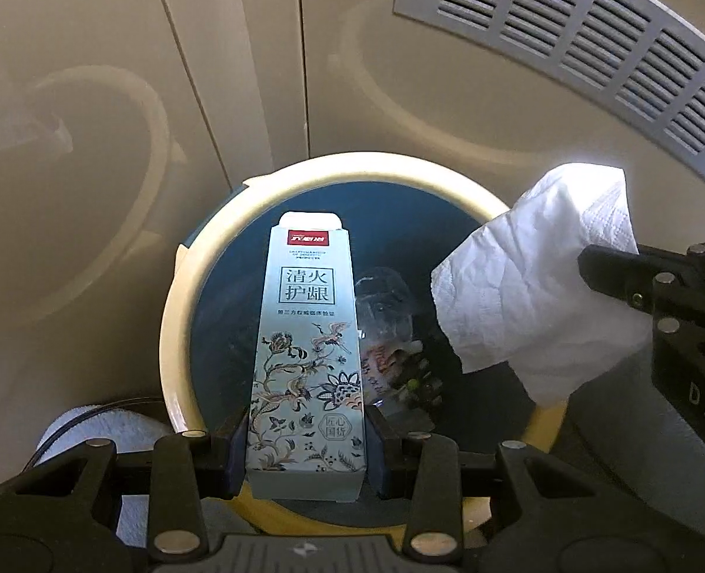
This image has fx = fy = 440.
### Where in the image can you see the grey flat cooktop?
There isn't a grey flat cooktop in this view.

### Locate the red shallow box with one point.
I can't find the red shallow box in this picture.

### the depth at the pale blue toothpaste box? [meters] Tell me briefly.
About 0.15 meters from the camera.

### Is a cream-rimmed bin in the frame? True or false?
true

### How far away from the viewer does the point at <175, 459> sit? [meters] Answer in a sentence.
The camera is 0.08 meters from the point at <175, 459>.

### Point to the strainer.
This image doesn't seem to have a strainer in it.

### I'd like the distance from the camera to the point at <87, 369>. [meters] Answer in a sentence.
It's roughly 0.27 meters from the lens.

